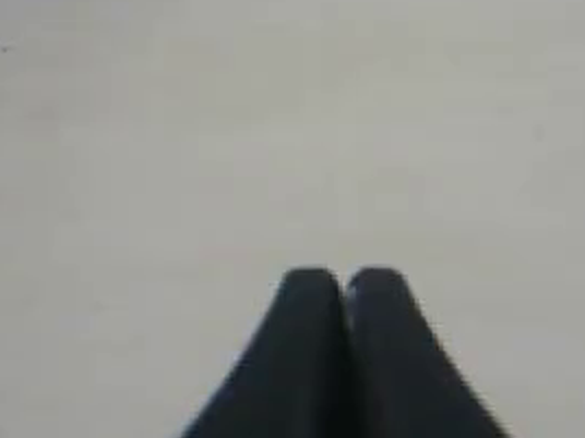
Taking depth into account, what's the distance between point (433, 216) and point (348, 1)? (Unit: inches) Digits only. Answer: 7.4
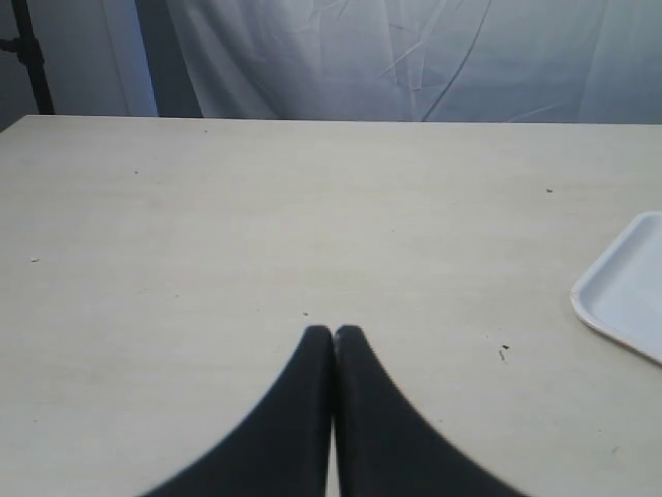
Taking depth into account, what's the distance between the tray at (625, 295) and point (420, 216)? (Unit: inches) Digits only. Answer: 6.9
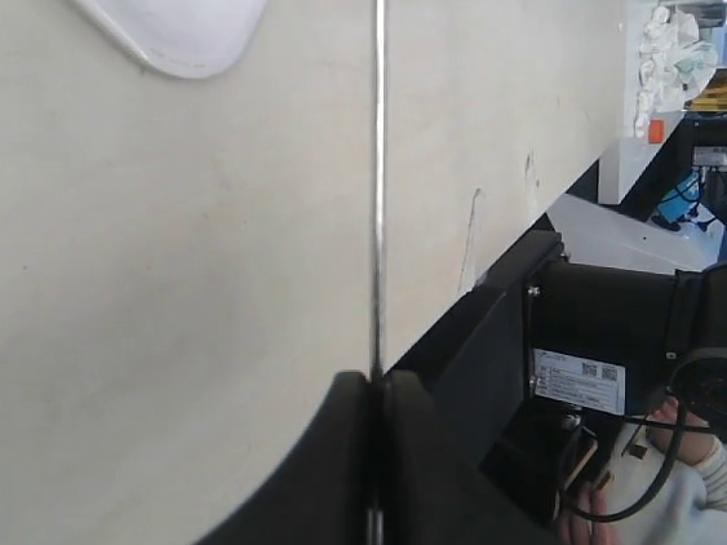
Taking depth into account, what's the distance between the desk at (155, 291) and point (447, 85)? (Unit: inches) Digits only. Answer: 8.6
